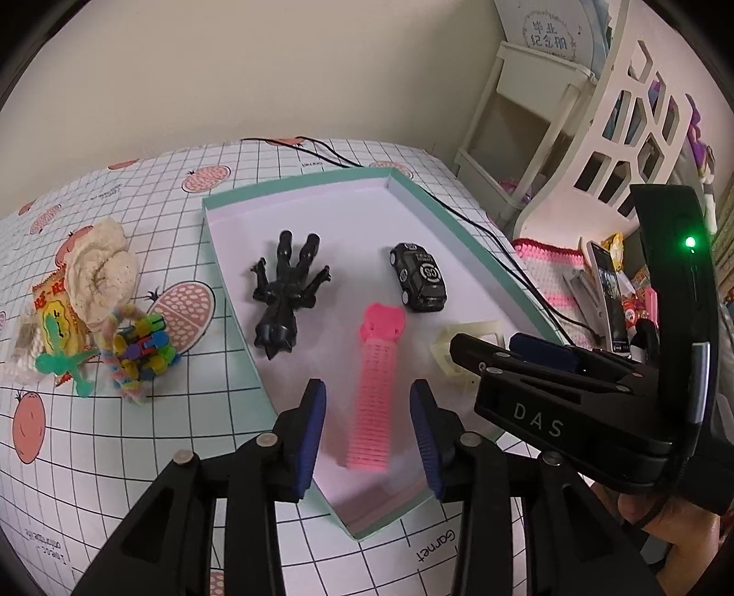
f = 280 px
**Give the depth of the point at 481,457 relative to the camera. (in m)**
Somewhere near 0.066 m.

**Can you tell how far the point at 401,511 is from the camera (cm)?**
The depth is 12.4 cm.

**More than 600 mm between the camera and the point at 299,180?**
No

